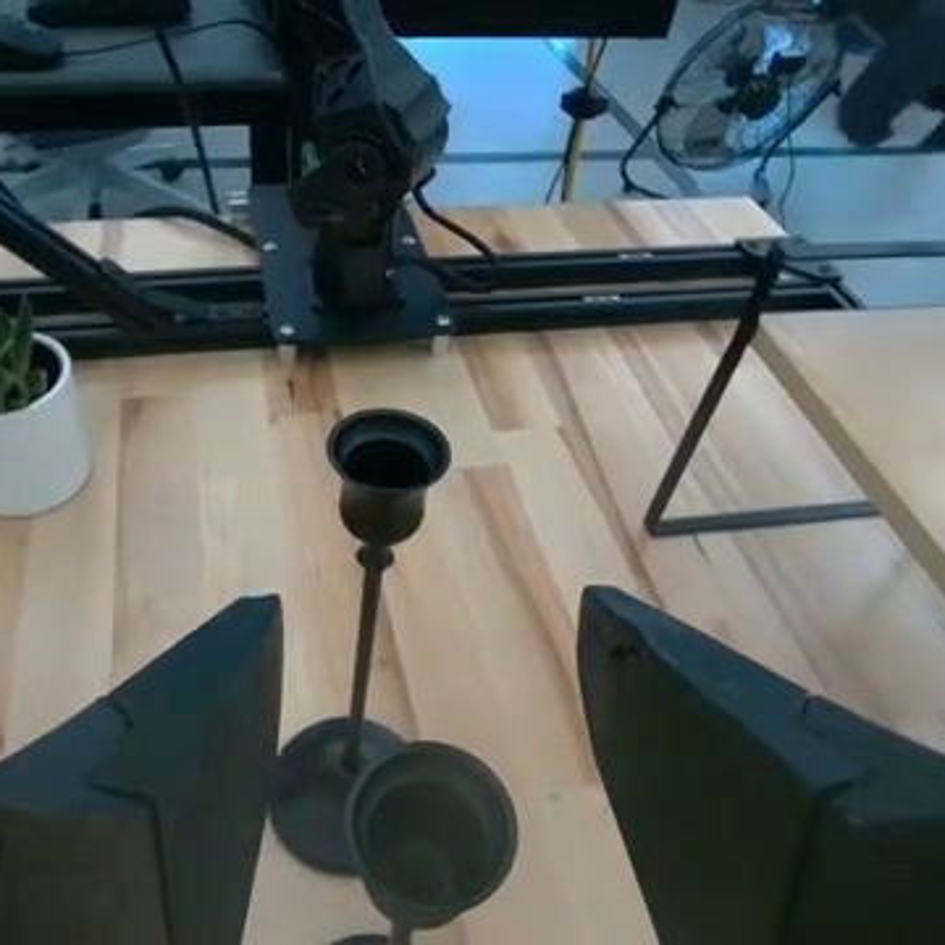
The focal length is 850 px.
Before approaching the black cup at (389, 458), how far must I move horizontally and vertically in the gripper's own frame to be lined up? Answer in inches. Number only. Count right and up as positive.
(-0.1, -0.9)
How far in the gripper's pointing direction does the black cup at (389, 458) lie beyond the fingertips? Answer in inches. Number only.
5.0
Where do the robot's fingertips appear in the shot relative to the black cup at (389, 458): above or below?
below
